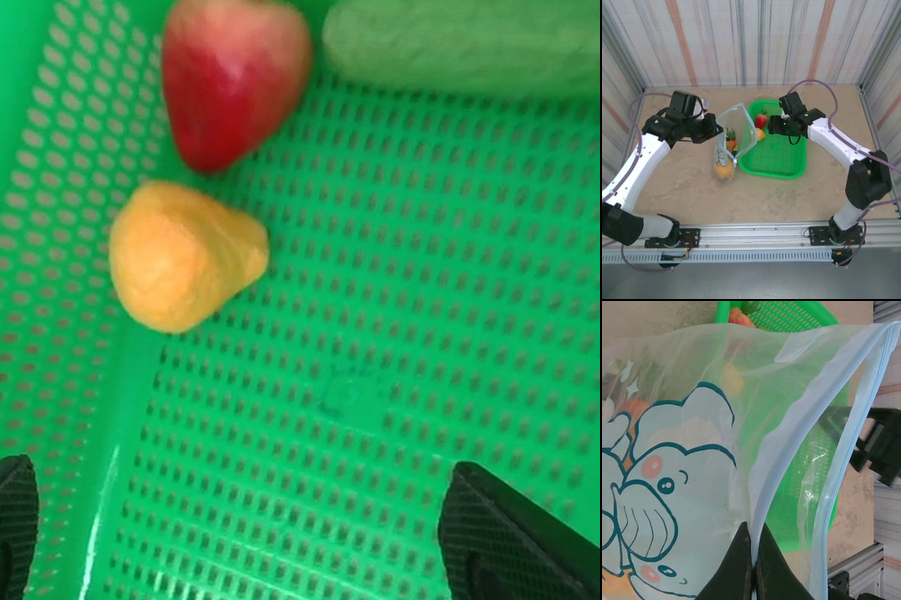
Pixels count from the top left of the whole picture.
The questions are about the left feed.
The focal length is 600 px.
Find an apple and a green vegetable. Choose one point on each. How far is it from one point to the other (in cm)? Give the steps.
Apple: pixel (231, 66), depth ≈ 21.1 cm
Green vegetable: pixel (512, 43), depth ≈ 19.7 cm
Difference across the image ≈ 9.3 cm
Depth difference = 21.1 − 19.7 = 1.4 cm
Distance = √(difference across the image² + depth difference²) = √(9.3² + 1.4²) = 9.4 cm
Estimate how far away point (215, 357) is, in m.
0.255
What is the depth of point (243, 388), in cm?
25.1
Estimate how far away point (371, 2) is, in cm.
21.2
